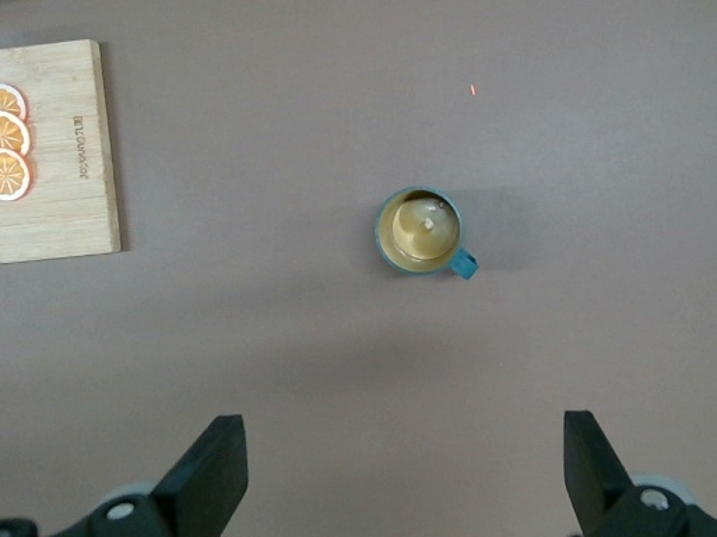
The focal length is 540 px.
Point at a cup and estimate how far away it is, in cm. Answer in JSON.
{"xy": [425, 234], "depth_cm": 59.1}
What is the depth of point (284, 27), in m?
0.597
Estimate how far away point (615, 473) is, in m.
0.116
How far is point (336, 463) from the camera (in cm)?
60.6
